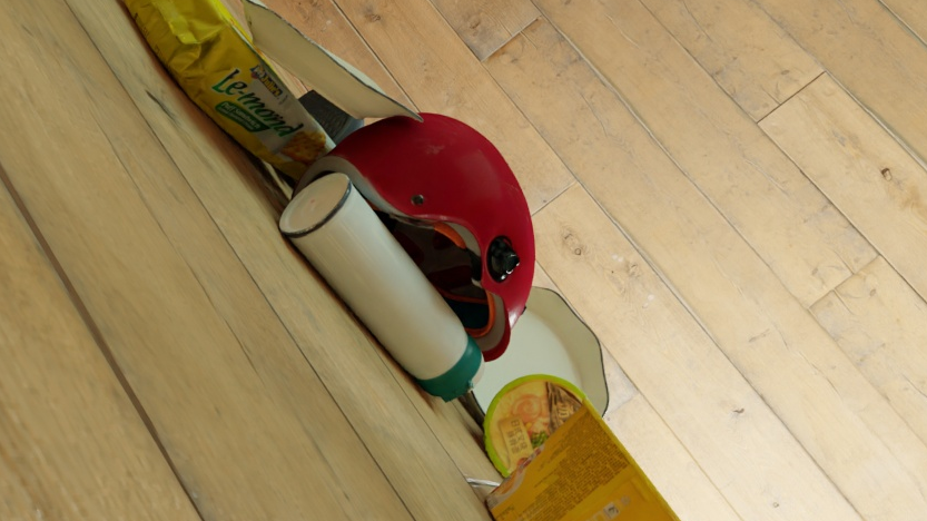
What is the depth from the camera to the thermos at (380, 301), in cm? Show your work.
Edge pixels: (301, 189), (473, 383)
Real size across the line of sight ≈ 21.4 cm
Apparent size = √((473 - 301)² + (383 - 189)²) = 259 px
Focal length ≈ 1020 px
Distance from the camera = focal length · real size / apparent size = 1020 · 21.4 / 259 = 84.3 cm
